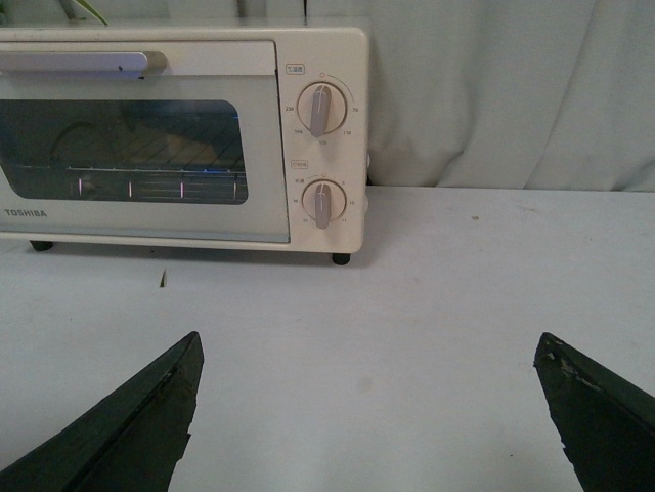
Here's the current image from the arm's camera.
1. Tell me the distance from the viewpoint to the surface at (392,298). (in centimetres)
34.1
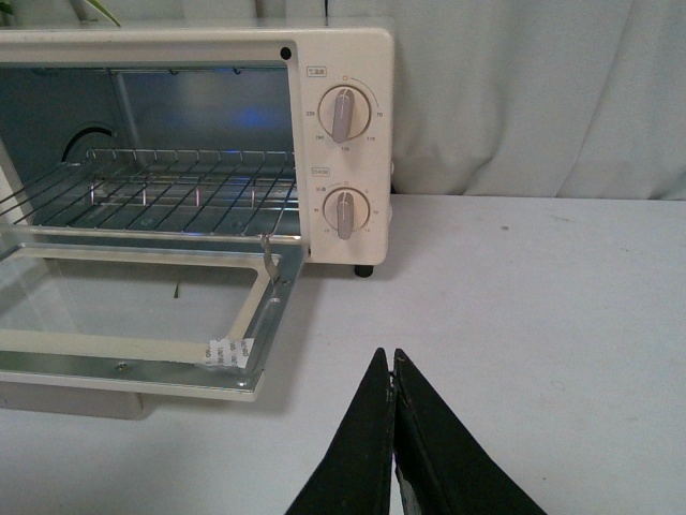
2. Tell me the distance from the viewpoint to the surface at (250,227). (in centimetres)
39.3
